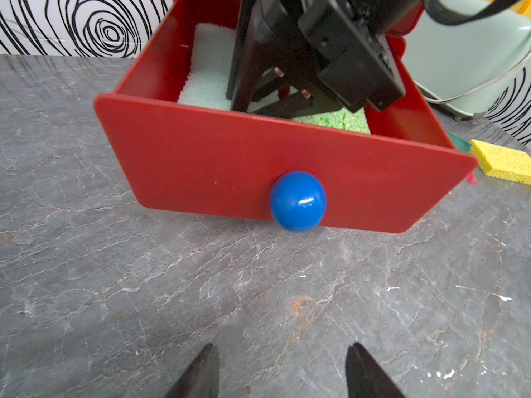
(1) please estimate depth for the table @ 51,278
Measure in centimetres. Return JSON.
Solution: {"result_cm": 18}
(2) Can you estimate how wide the knob @ 297,200 actually is? Measure in centimetres. Return JSON.
Solution: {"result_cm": 3}
(3) Could you tell me how far apart the table @ 51,278 and the open drawer @ 222,156 really are? Measure in centimetres. Return JSON.
Solution: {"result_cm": 17}
